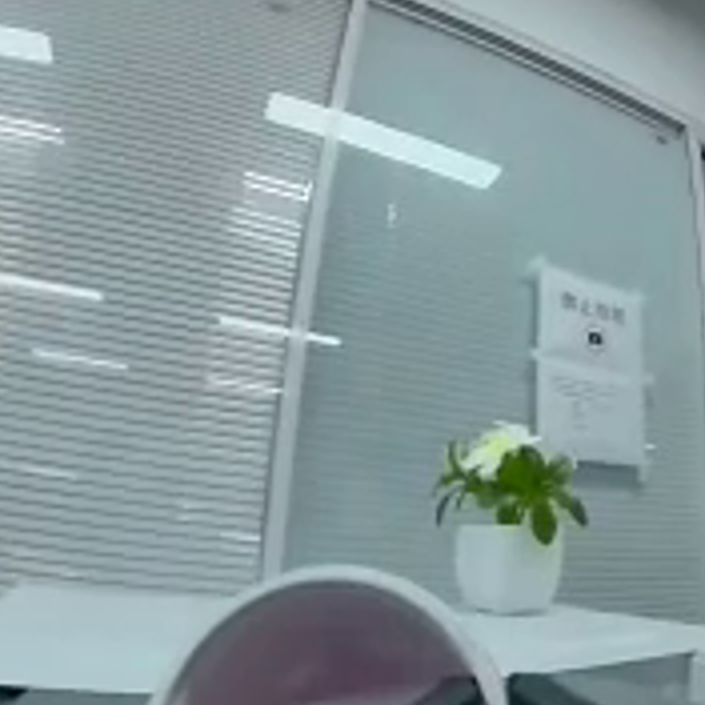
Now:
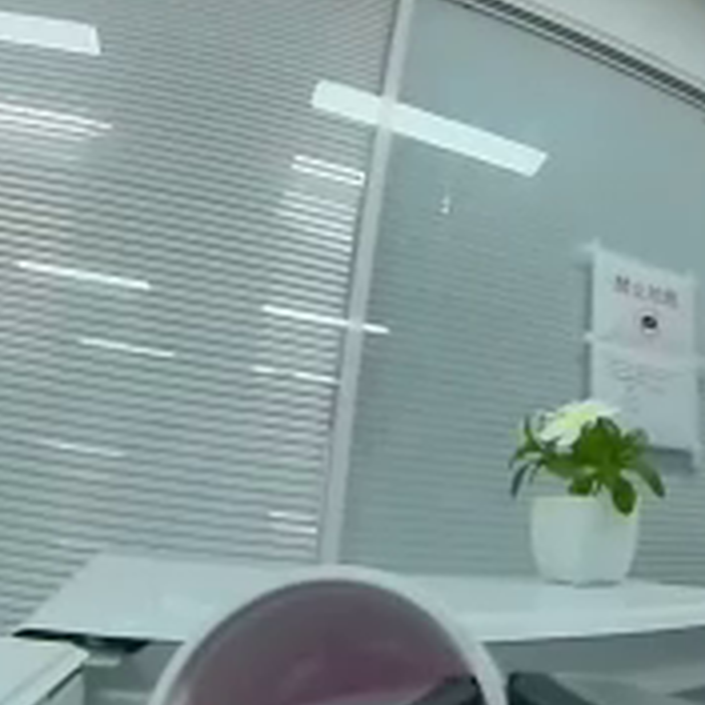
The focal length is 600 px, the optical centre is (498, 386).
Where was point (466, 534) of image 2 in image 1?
[412, 553]
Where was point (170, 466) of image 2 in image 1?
[111, 484]
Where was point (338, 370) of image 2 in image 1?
[284, 381]
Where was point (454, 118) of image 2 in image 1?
[405, 130]
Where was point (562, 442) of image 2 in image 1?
[486, 470]
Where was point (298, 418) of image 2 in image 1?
[242, 437]
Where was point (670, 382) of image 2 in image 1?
[617, 398]
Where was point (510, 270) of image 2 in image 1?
[457, 285]
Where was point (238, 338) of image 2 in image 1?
[186, 348]
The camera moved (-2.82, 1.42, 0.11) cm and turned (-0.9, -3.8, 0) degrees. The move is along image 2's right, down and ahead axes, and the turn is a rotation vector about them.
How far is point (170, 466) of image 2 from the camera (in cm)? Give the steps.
In image 1: (111, 484)
Lens distortion: too large to triangulate
Depth by eye ≈ 92.9 cm
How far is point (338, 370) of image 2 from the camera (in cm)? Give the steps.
In image 1: (284, 381)
Lens distortion: too large to triangulate
Depth by eye ≈ 109.1 cm
